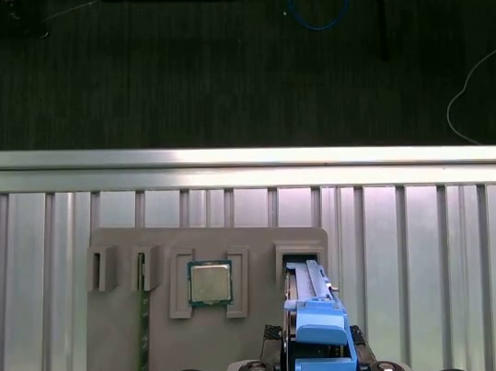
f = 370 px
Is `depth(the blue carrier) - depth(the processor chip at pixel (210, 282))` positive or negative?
negative
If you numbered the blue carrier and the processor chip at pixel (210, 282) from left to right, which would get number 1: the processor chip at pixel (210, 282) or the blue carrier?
the processor chip
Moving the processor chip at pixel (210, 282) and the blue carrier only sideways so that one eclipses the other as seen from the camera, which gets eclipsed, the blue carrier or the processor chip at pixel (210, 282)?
the processor chip
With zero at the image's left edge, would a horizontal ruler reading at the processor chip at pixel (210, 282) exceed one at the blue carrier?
no
